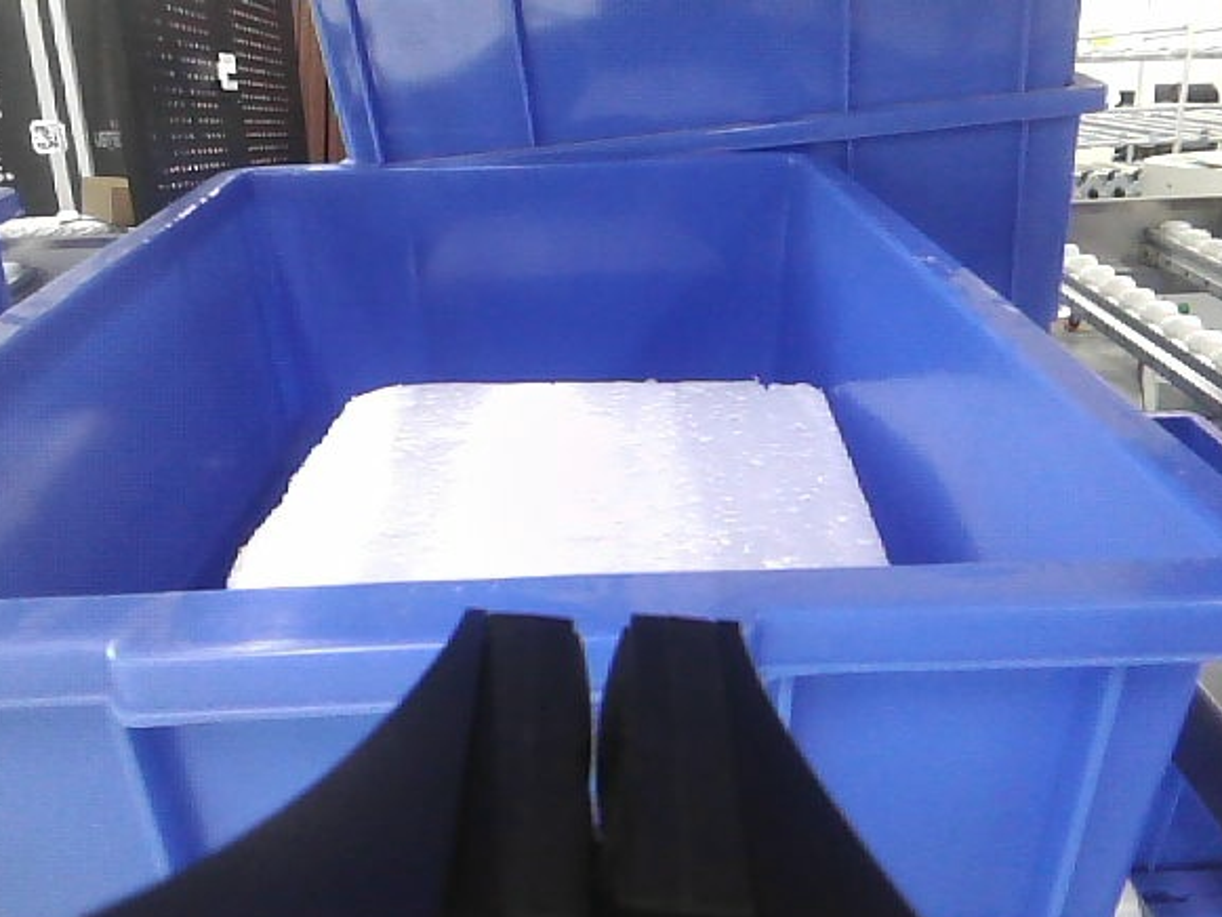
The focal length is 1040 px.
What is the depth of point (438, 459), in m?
0.483
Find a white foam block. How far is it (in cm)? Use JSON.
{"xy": [571, 482], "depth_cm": 44.2}
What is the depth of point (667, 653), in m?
0.111
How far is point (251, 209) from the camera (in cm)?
59.9
